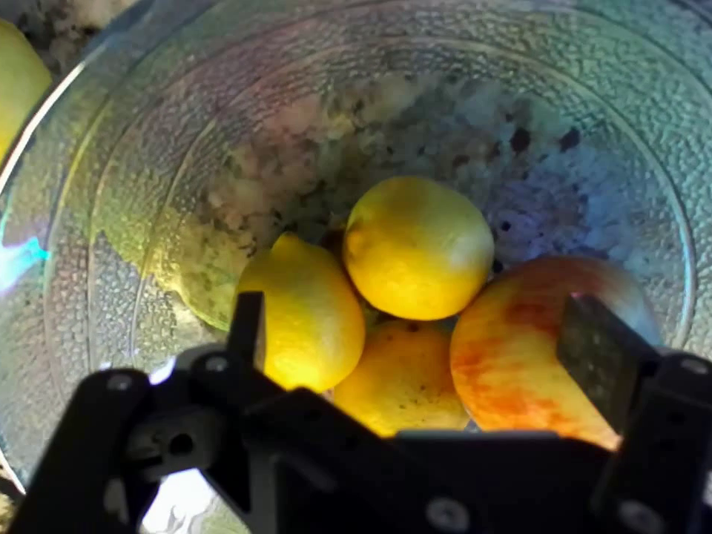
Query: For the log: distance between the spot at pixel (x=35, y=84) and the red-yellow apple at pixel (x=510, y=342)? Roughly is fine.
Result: ~196 millimeters.
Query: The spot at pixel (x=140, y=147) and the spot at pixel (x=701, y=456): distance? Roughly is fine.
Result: ~165 millimeters.
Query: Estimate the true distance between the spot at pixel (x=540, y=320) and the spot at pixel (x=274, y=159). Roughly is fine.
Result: ~127 millimeters.
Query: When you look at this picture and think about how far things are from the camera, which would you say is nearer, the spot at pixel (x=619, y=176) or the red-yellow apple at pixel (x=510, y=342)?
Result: The red-yellow apple at pixel (x=510, y=342).
